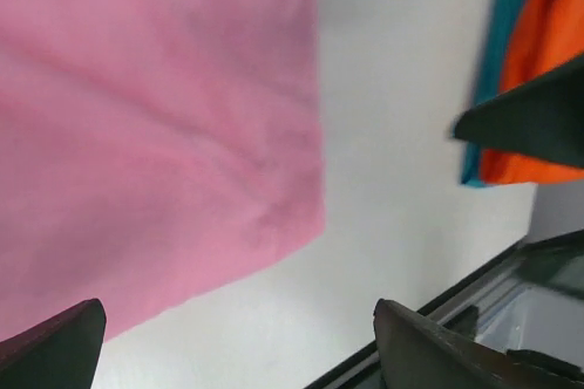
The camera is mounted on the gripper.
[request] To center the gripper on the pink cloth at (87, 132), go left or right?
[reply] left
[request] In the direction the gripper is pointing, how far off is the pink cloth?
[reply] approximately 106mm
